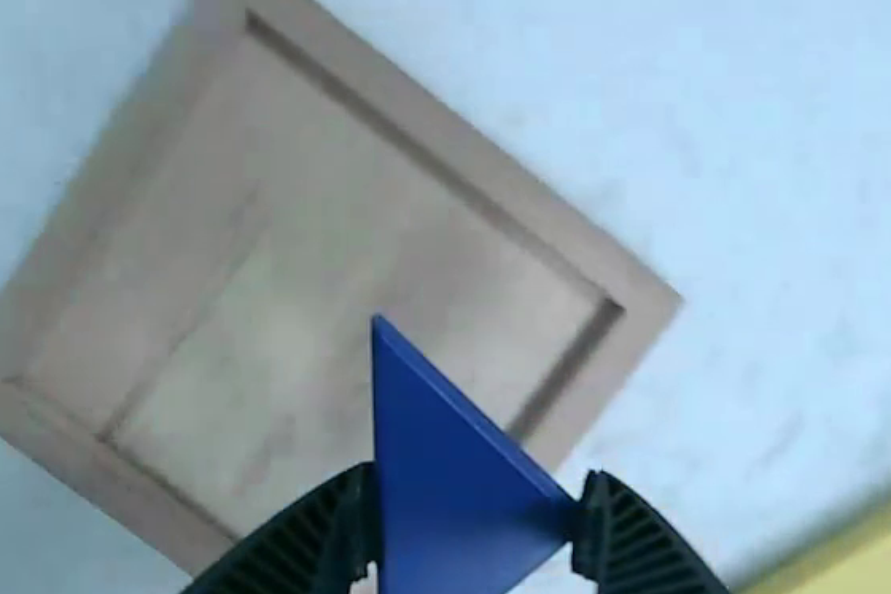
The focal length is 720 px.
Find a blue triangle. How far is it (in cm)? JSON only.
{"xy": [474, 516], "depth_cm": 11.6}
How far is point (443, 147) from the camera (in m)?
0.159
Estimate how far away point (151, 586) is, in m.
0.177
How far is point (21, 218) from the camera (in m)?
0.162
